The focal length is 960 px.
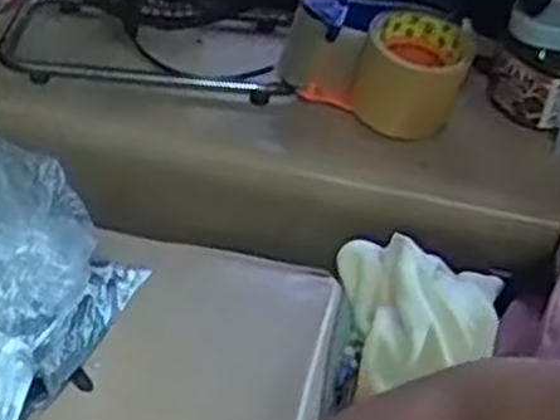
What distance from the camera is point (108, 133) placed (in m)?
0.826

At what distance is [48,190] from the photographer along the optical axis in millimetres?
589

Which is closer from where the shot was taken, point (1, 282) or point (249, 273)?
point (1, 282)

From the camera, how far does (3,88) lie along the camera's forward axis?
0.849 meters

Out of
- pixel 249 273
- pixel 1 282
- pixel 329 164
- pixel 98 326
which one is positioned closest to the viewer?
pixel 1 282

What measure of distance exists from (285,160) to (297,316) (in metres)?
0.197

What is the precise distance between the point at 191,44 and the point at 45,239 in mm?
452

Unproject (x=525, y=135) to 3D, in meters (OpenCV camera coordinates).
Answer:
(0.220, -0.067, 0.875)

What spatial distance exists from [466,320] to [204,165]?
0.286 m

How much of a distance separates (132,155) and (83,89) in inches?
3.17

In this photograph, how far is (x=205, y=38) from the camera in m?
0.944

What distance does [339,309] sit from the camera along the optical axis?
666 millimetres

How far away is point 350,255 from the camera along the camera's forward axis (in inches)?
28.24

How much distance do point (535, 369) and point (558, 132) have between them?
50.0 cm

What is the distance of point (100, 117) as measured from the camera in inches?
32.58

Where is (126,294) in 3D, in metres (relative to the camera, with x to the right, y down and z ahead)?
(-0.101, 0.056, 0.622)

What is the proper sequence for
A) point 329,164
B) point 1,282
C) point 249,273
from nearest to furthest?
point 1,282 < point 249,273 < point 329,164

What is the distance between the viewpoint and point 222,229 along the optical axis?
0.875 meters

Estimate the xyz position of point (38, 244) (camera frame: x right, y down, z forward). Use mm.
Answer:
(-133, 19, 518)

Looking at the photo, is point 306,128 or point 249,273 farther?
point 306,128

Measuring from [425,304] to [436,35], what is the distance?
0.312 metres

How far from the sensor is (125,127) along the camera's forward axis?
82.6 cm

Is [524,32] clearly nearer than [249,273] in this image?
No
